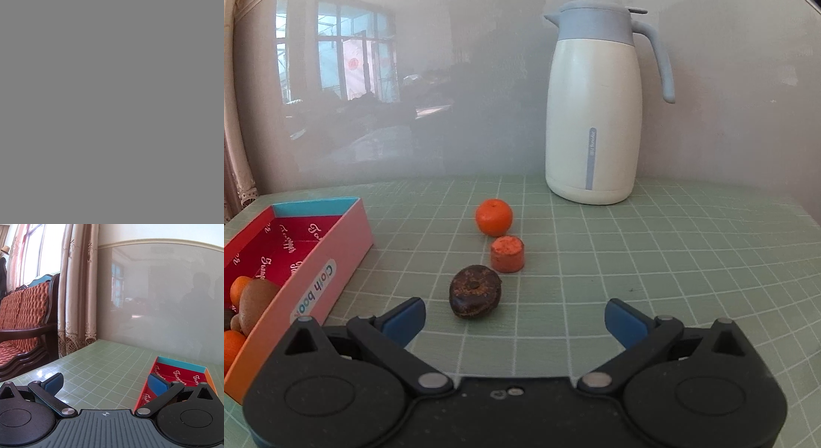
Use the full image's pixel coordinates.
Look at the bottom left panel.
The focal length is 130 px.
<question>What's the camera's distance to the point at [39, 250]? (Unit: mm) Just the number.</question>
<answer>1048</answer>
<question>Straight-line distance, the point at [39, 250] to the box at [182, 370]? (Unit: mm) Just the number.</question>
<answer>1653</answer>
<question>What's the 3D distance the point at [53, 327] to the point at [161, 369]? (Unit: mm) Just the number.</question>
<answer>595</answer>
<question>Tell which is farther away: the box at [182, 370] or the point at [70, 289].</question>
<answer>point at [70, 289]</answer>
